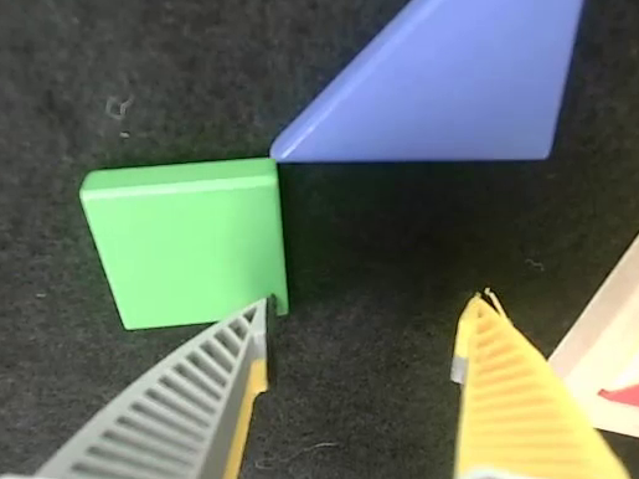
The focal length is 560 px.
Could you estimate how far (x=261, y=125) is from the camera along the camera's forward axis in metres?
0.102

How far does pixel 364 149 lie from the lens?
0.098 metres

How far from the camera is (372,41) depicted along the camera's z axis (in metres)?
0.092

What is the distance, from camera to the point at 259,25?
9.2cm

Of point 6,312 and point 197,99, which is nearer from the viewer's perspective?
point 197,99

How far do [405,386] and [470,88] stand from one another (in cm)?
7.9

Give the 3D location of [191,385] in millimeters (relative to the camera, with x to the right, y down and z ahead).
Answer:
(-21, 24, 93)

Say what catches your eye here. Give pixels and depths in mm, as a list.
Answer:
- periwinkle triangle (477,65): 89 mm
- green square (185,240): 107 mm

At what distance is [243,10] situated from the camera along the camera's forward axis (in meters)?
0.091

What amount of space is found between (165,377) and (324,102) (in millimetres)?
53

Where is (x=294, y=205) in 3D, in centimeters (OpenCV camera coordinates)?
(-0.5, -0.7, 11.2)

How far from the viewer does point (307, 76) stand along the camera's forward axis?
0.318 ft

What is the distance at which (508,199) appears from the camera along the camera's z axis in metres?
0.111

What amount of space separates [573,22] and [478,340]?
5.6 cm

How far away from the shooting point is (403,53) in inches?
3.49

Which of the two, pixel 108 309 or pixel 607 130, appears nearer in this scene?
pixel 607 130

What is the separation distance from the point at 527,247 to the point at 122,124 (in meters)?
0.083
